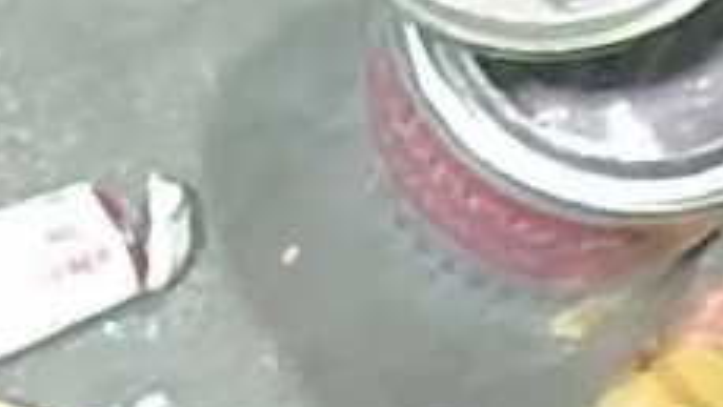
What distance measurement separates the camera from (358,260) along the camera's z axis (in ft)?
1.629

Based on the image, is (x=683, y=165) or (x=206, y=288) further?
(x=206, y=288)

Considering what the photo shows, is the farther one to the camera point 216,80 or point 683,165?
point 216,80

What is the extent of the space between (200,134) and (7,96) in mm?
56

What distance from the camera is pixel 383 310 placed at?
1.622 feet

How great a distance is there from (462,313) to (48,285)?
4.48 inches

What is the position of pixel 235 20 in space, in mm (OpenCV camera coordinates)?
(-36, -52, 507)

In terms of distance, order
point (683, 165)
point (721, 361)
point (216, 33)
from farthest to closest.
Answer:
1. point (216, 33)
2. point (721, 361)
3. point (683, 165)

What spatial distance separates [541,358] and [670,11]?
14.7cm

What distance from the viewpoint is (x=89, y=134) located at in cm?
49.7

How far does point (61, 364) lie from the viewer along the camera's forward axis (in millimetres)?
480

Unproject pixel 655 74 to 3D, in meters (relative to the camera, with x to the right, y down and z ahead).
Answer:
(0.077, -0.034, 0.476)

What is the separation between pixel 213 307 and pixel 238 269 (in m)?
0.013

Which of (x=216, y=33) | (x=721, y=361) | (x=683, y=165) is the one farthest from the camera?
(x=216, y=33)

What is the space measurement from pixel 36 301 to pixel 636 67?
170 mm

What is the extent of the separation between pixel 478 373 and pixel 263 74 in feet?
0.339

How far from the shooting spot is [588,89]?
47.5cm

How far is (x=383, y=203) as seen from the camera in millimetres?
499

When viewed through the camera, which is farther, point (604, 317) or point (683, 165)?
point (604, 317)

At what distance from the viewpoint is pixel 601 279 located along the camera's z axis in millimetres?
491

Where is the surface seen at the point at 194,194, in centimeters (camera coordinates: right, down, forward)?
(-4.7, -0.3, 49.5)

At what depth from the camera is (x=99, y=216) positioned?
18.51 inches

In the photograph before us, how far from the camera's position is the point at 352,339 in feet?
1.615
